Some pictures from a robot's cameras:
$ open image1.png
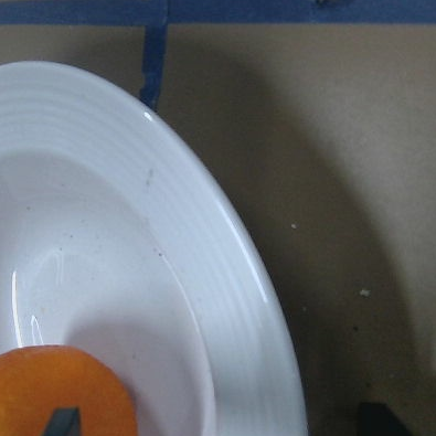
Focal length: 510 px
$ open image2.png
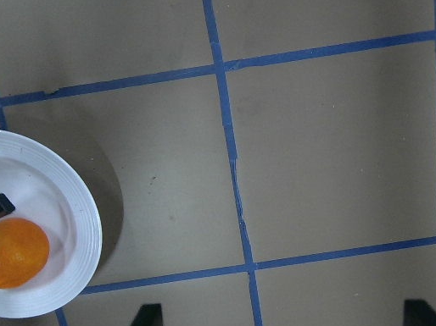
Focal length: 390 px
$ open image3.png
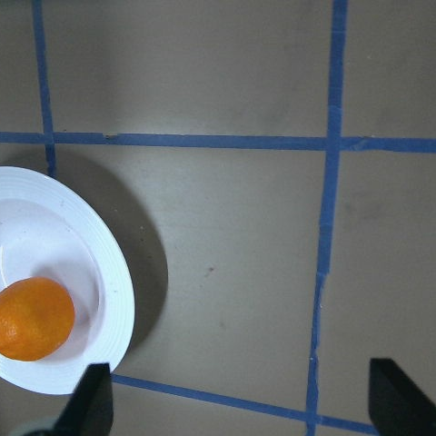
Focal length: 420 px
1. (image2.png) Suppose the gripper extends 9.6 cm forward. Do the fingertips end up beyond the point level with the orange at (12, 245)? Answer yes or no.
no
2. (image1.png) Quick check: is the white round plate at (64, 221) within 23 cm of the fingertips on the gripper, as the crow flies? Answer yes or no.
yes
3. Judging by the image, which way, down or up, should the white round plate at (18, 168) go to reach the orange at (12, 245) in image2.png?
down
